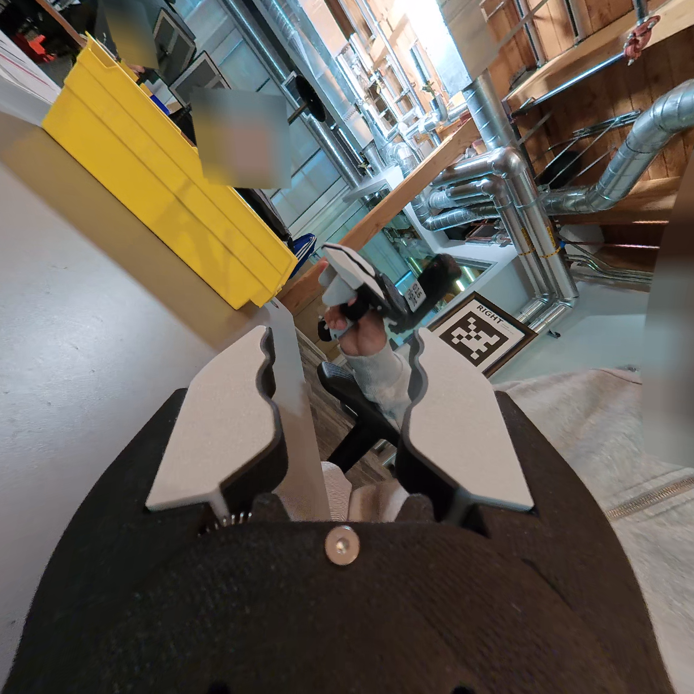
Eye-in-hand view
Is distance camera to point 440,208 smaller than 1.8 metres?
No
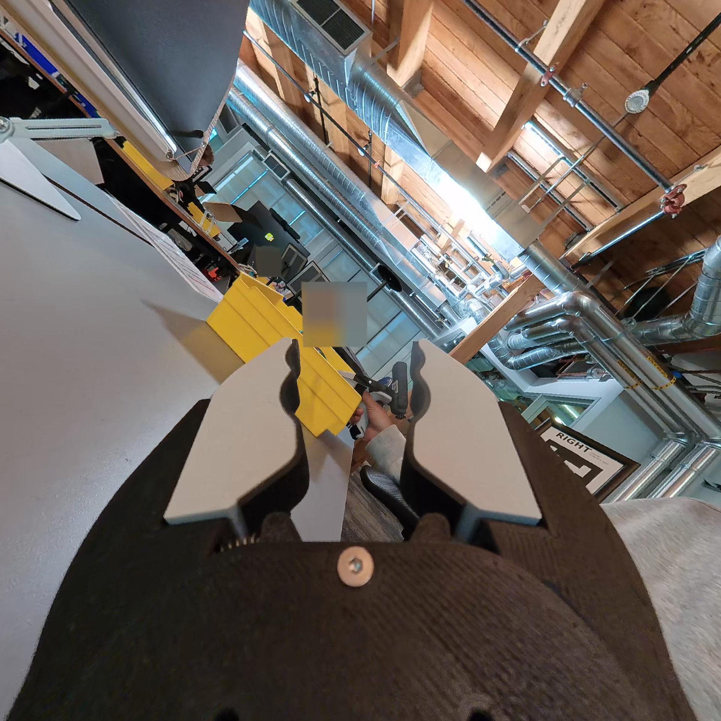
Is distance camera to point 473,637 smaller than 0.1 metres?
Yes
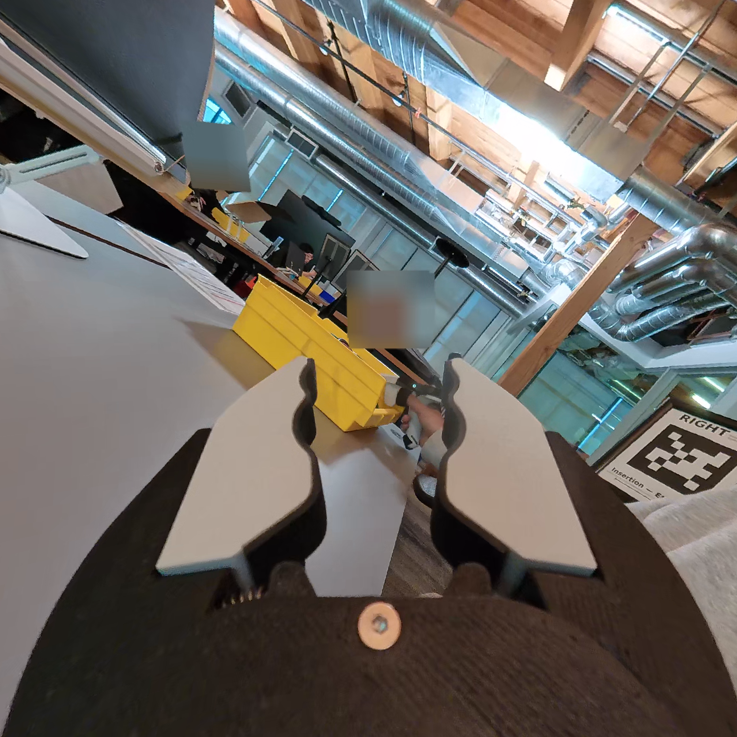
Is distance camera to point 616,560 smaller than 0.1 metres?
Yes
